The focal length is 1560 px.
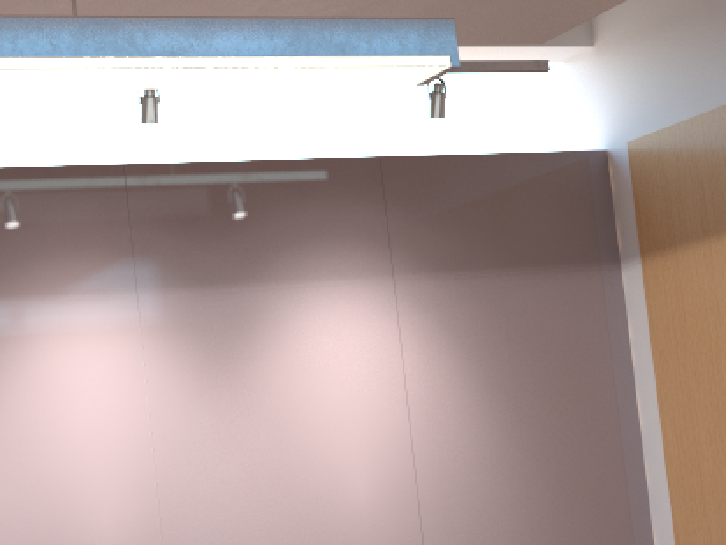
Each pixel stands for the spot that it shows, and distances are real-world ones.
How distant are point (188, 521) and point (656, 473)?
2949 mm

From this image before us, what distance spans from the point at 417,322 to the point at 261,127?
1.45m

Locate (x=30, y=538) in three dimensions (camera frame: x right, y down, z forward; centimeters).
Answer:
(-169, 136, 779)

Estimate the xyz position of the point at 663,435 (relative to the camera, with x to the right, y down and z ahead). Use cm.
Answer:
(175, 96, 942)

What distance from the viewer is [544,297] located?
945 centimetres

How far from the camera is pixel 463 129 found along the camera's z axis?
976 centimetres

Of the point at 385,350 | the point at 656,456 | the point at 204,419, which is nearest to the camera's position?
the point at 204,419

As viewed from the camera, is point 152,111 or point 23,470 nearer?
point 152,111

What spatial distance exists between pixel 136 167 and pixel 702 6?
325 centimetres

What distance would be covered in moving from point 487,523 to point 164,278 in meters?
2.37

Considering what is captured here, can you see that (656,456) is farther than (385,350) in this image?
Yes

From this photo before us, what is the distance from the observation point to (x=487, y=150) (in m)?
9.82

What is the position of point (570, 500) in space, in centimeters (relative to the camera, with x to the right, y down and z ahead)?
(121, 134, 932)

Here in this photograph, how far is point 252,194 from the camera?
8679mm

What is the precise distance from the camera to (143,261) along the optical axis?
27.3 feet

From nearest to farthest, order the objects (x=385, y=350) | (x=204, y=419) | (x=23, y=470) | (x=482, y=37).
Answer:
(x=482, y=37), (x=23, y=470), (x=204, y=419), (x=385, y=350)

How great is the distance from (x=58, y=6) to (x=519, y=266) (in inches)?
170

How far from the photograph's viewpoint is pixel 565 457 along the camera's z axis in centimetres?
935

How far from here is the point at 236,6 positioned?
19.7 ft

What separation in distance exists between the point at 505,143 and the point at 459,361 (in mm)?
1542

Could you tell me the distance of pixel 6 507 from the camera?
776 cm

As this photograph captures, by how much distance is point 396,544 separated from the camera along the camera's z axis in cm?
875

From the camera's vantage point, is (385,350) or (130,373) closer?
(130,373)
